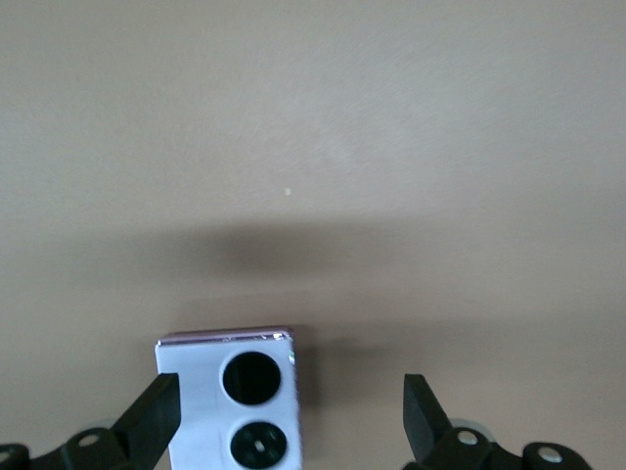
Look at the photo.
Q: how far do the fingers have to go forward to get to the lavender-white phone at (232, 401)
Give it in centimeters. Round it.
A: 4 centimeters.
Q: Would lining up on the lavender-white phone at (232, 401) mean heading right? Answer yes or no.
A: No.
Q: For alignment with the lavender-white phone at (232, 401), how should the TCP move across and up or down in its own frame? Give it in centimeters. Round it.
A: Left: 4 centimeters and down: 3 centimeters.
